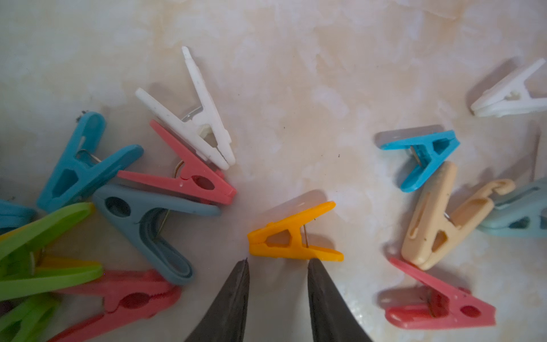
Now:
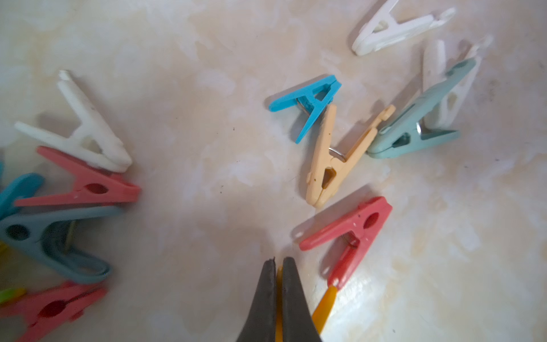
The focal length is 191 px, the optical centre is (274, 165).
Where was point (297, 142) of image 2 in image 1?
[406, 190]
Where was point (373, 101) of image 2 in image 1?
[483, 168]
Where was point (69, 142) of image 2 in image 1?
[187, 127]
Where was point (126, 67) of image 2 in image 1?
[245, 61]
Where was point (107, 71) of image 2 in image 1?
[226, 60]
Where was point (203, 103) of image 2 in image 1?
[313, 119]
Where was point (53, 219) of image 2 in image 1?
[157, 204]
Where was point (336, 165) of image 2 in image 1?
[449, 230]
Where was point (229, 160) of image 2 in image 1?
[329, 187]
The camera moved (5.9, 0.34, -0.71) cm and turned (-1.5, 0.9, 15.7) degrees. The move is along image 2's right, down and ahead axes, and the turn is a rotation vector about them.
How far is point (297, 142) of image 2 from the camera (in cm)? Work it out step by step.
Same point in image 1: (406, 190)
Lens distortion: small
Without the rotation = (406, 190) rotated by (1.5, -0.9, -15.7) degrees = (403, 149)
Shift in x = 403 - 297 = 106 px
Pixels from centre = 403 - 274 = 129 px
Depth = (focal length * move right - pixels from centre * move ahead) / shift = (191 * 5.9 - 129 * (-0.71)) / 106 = (1126.9 - (-91.59)) / 106 = 1218.49 / 106 = 11.5 cm
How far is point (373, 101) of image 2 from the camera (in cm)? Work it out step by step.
Same point in image 1: (483, 168)
Lens distortion: small
Without the rotation = (483, 168) rotated by (1.5, -0.9, -15.7) degrees = (470, 108)
Shift in x = 470 - 373 = 97 px
Pixels from centre = 470 - 274 = 196 px
Depth = (focal length * move right - pixels from centre * move ahead) / shift = (191 * 5.9 - 196 * (-0.71)) / 97 = (1126.9 - (-139.16)) / 97 = 1266.06 / 97 = 13.1 cm
